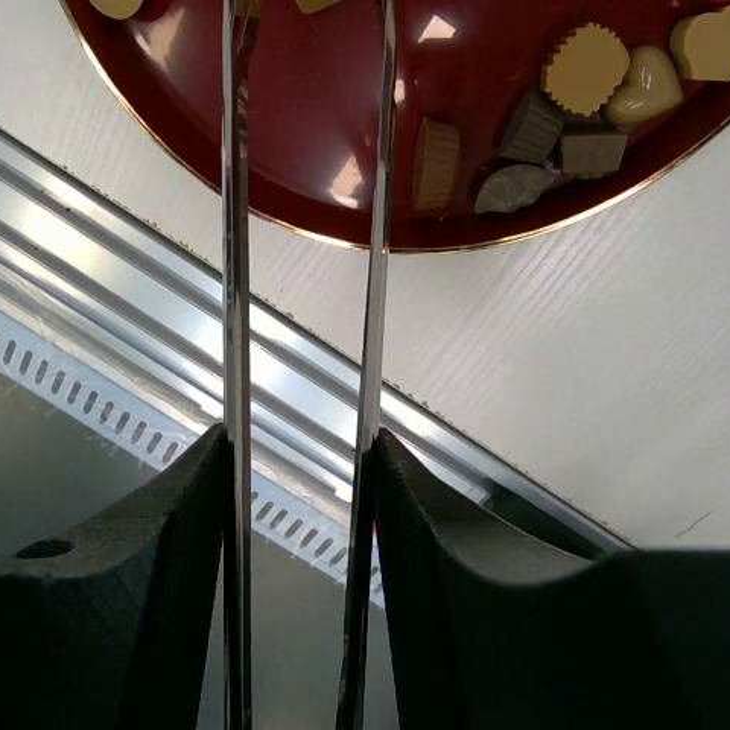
Prompt: On which side of the chocolate seen at column 533, row 130, right or left as the camera sees it, should a brace go so it doesn't tip when the gripper pushes it sideways?
Response: right

Prompt: Is the chocolate seen at column 533, row 130 neither left of the centre nor in the exact middle of the photo?
Response: yes

